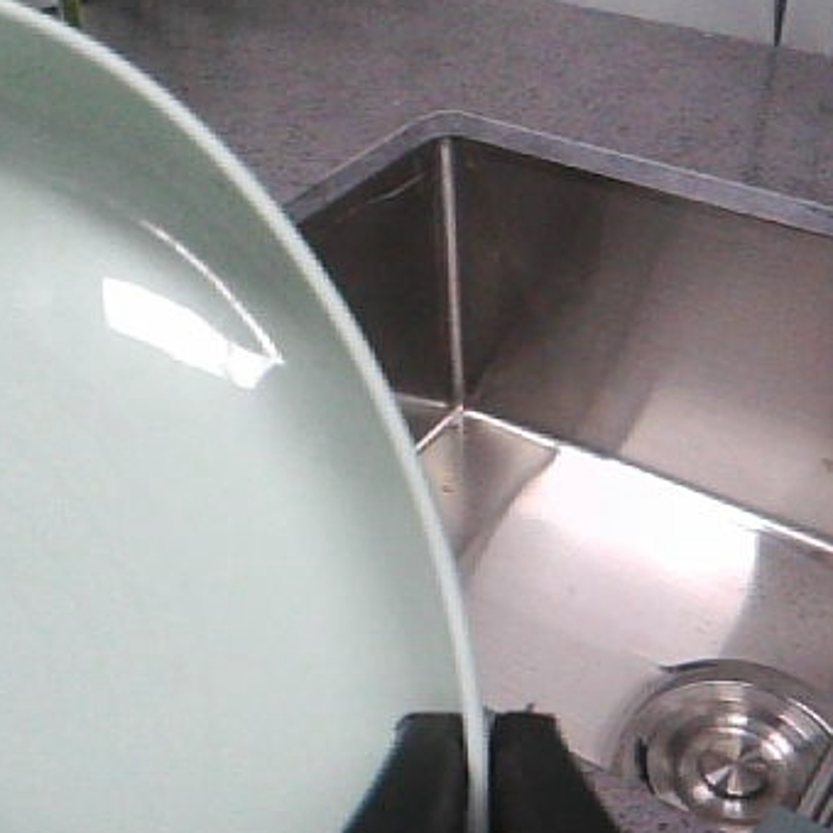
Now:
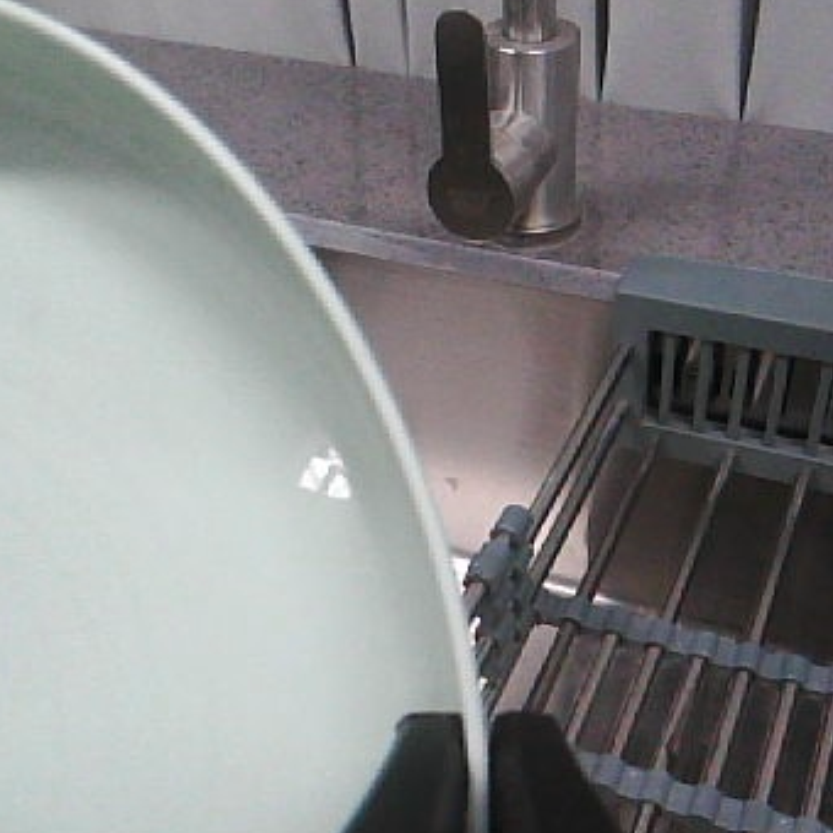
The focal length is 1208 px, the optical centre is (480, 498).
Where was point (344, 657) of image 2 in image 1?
moved
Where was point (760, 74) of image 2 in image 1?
out of view
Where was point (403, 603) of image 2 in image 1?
moved
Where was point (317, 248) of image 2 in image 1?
[748, 215]
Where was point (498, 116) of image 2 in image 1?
out of view
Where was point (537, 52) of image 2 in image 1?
out of view
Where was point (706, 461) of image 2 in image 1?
out of view
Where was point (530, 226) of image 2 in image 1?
out of view
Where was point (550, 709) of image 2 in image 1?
out of view
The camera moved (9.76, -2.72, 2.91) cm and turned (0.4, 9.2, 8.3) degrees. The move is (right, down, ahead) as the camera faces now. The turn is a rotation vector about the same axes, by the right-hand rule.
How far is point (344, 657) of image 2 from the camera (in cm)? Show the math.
In image 1: it moved, so can't triangulate
Depth: about 14.2 cm
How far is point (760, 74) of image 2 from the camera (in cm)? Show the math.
In image 1: out of view, so can't triangulate
Depth: about 65.5 cm
